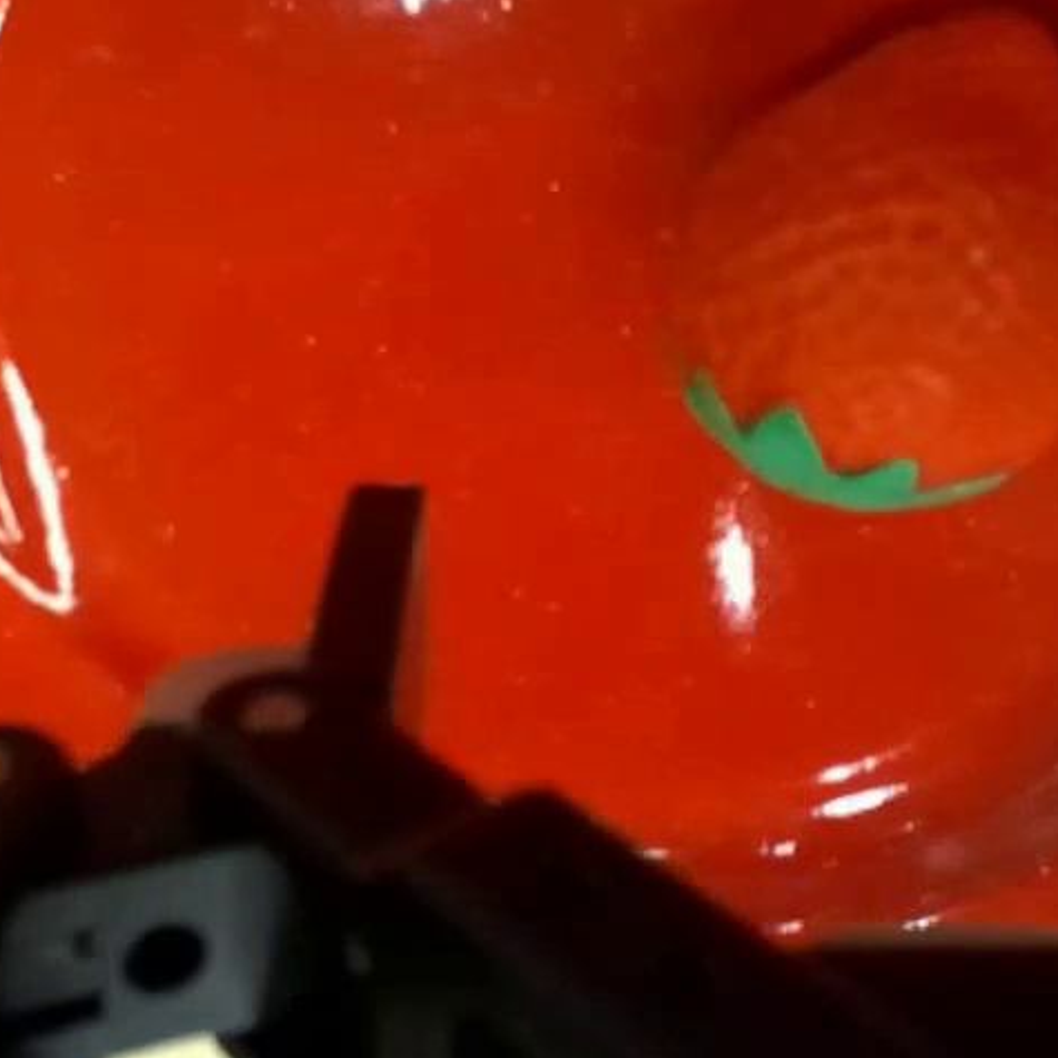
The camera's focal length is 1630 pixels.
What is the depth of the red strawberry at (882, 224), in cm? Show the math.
Real span ≈ 4.7 cm
Edges: (847, 62), (943, 504)
Span in the image = sqrt((943 - 847)^2 + (504 - 62)^2) = 452 px
Depth = focal length * real span / span in the image = 1630 * 4.7 / 452 = 16.9 cm
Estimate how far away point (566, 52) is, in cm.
18.8
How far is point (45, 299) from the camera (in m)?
0.234
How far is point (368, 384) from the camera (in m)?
0.228
